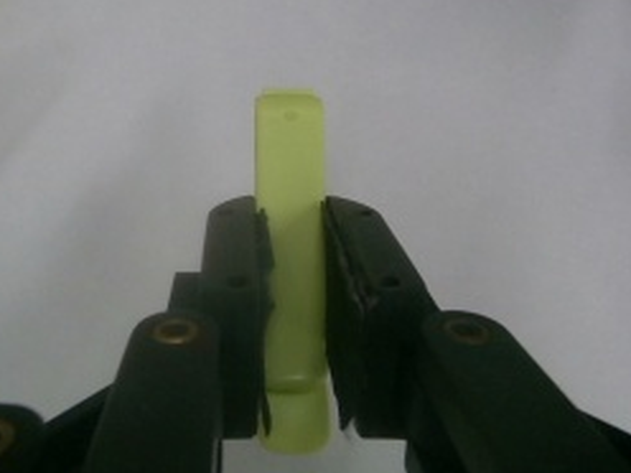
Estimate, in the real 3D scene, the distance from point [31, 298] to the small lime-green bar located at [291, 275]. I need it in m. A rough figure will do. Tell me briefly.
Estimated: 0.08 m.
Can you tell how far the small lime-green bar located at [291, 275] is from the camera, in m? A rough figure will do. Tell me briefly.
0.09 m.
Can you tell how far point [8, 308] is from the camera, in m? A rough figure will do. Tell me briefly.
Looks like 0.13 m.
